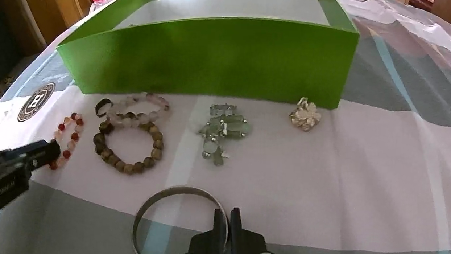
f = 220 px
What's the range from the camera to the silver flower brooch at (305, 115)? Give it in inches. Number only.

6.4

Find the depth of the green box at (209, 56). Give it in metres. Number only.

0.156

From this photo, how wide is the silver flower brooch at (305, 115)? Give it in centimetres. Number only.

2.1

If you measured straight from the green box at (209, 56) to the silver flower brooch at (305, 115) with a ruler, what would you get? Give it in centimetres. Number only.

8.6

